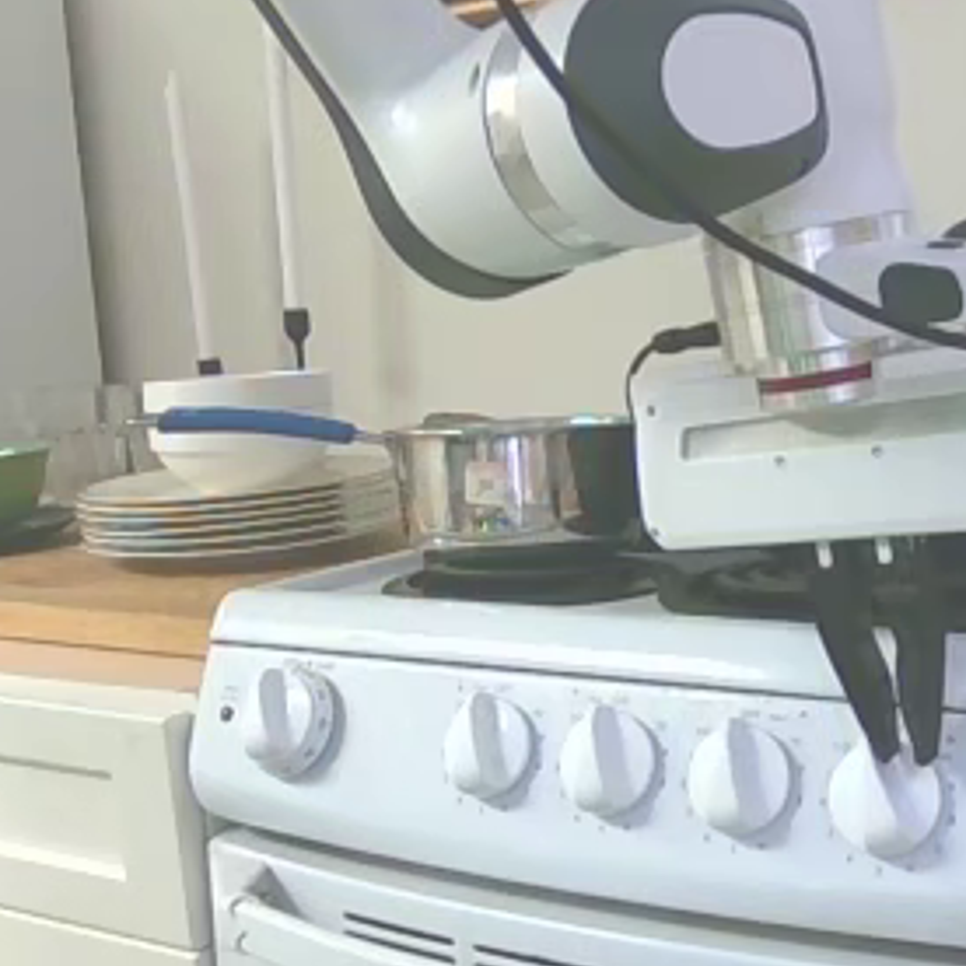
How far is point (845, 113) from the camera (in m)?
0.514
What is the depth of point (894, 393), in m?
0.537
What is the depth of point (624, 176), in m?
0.450
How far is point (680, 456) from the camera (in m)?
0.600
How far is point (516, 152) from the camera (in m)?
0.470
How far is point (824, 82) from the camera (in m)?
0.489
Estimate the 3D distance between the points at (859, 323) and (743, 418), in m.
0.081
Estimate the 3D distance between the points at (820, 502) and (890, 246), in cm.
10.7
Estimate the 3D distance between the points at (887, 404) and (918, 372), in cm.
2.4
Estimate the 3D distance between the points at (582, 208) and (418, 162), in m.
0.082
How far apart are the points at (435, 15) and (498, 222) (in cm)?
10.0
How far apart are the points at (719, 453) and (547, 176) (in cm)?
16.5
